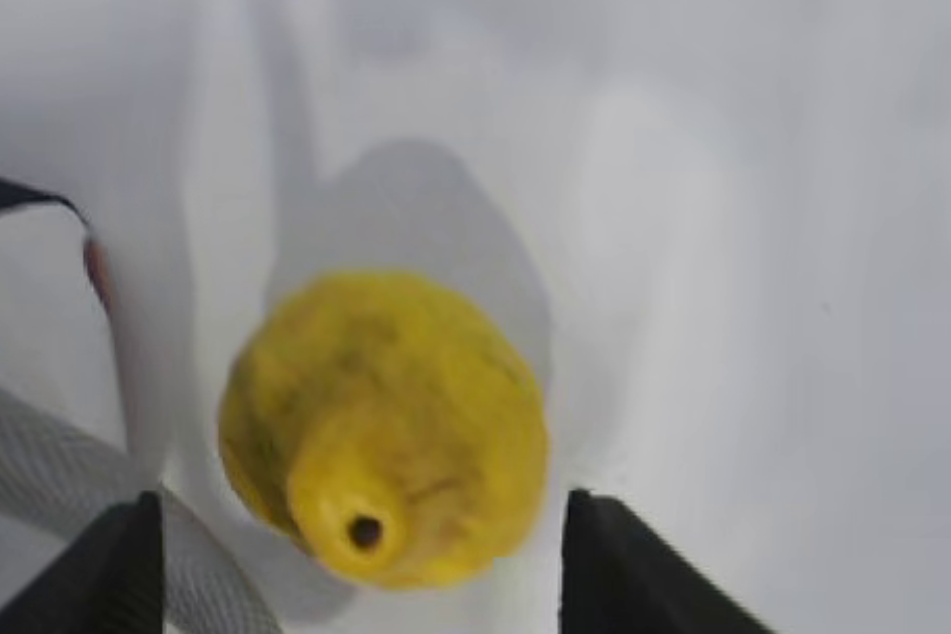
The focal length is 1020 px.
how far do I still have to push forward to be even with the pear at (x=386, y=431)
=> Looks like 65 millimetres.
